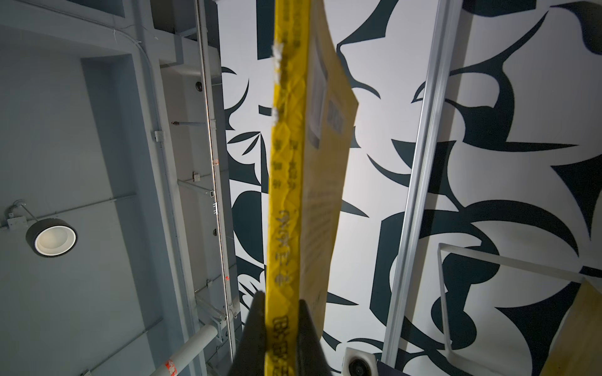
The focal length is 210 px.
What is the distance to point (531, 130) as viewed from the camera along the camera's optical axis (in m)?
0.317

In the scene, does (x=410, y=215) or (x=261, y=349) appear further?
(x=410, y=215)

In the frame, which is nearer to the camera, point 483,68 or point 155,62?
point 483,68

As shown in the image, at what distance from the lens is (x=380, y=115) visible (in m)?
0.417

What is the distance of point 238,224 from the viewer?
0.720m

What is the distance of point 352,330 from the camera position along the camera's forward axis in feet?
1.888

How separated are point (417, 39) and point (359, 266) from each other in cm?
44.7

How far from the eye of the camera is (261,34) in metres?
0.510

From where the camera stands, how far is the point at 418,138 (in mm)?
366

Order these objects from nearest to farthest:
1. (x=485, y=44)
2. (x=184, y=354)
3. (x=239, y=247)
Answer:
(x=485, y=44) → (x=239, y=247) → (x=184, y=354)

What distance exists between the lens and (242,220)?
0.705 meters

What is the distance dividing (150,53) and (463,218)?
2.336 metres

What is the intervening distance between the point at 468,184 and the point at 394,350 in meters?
0.389

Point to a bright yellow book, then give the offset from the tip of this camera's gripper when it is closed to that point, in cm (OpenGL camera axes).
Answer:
[286, 195], offset (0.1, 4.9, 2.6)

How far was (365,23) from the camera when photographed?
1.285 ft

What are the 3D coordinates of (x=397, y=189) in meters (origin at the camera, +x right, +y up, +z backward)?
(0.226, 0.002, -0.433)

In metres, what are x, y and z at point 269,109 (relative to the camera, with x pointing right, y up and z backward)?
(-0.048, 0.196, -0.547)

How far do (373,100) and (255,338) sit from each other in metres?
0.447
